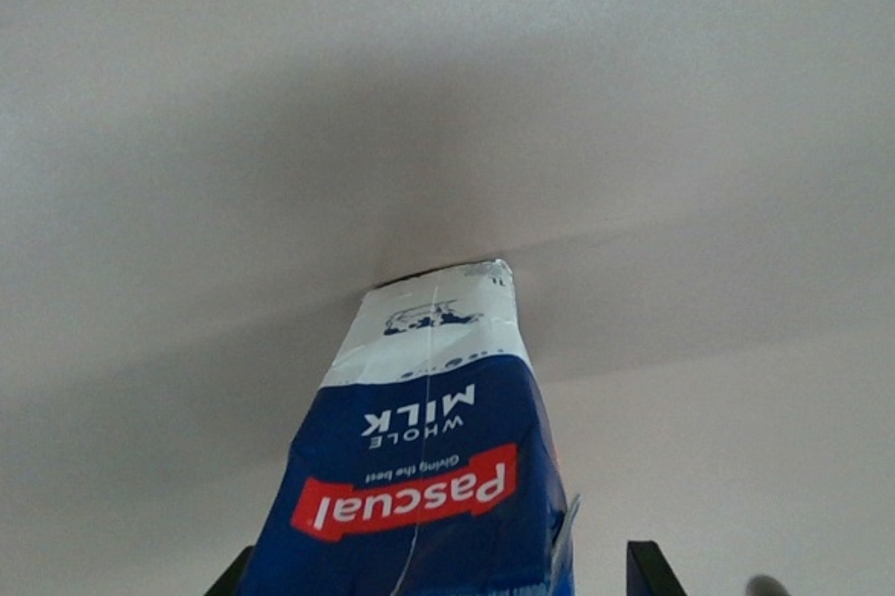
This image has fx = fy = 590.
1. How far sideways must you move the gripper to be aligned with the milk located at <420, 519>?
With respect to the gripper tips, the lateral displacement of the milk located at <420, 519> is 0.2in left.
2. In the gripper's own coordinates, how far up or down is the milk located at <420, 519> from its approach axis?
The up/down move of the end effector in its own frame that lines it up with the milk located at <420, 519> is 0.9in up.
